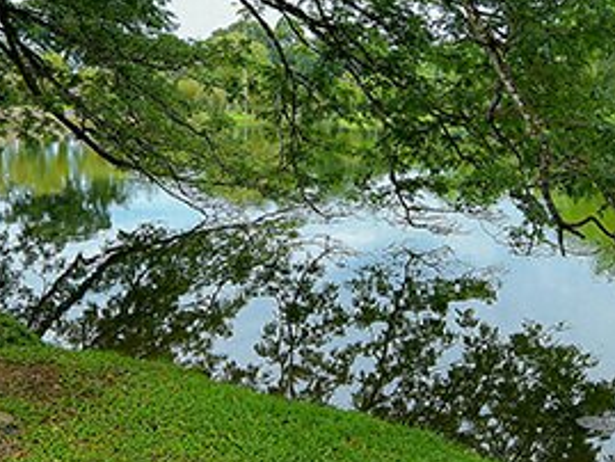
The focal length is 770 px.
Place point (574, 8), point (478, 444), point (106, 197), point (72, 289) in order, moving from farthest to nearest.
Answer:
point (106, 197) → point (72, 289) → point (478, 444) → point (574, 8)

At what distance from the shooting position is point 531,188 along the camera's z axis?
163 inches

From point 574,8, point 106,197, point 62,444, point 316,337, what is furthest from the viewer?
point 106,197

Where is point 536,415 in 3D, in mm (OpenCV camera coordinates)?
(1537, 1207, 5601)

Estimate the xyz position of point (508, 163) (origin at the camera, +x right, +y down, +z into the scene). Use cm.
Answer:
(117, -43, 462)

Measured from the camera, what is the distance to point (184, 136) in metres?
6.61

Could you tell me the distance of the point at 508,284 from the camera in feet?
30.6

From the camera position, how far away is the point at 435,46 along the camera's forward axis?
15.8 ft

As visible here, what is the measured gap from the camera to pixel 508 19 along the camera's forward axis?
3699mm

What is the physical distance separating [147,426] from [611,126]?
264cm

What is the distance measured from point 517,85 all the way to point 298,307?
481 centimetres

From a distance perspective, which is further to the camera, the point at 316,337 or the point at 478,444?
the point at 316,337

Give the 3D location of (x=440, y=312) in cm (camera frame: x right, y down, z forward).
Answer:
(129, 75, 800)

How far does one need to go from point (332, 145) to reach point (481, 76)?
173 cm

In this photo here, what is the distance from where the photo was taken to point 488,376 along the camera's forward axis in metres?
6.29

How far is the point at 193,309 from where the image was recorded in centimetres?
781

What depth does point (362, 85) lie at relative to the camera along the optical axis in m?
4.79

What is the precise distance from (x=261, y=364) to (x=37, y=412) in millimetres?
2830

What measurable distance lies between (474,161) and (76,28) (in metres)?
2.98

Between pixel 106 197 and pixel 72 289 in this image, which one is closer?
pixel 72 289

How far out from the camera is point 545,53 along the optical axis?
381cm

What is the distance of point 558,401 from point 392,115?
2521 millimetres
